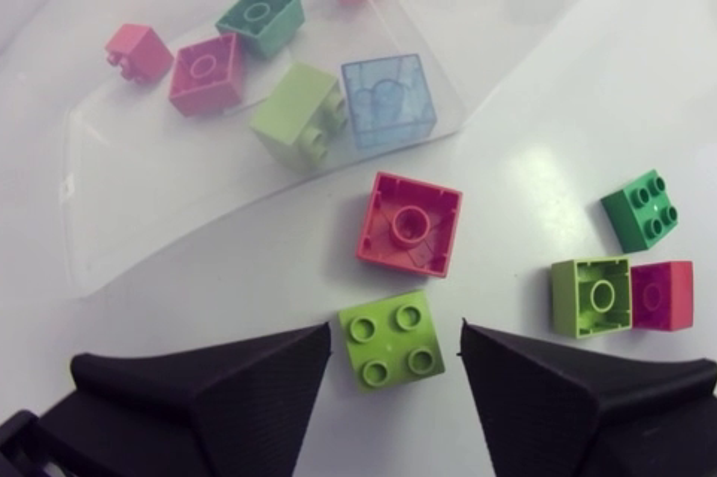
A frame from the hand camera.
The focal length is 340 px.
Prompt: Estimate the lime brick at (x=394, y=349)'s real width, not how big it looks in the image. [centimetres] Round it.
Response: 3 cm

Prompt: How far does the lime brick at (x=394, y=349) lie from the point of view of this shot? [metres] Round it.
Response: 0.11 m

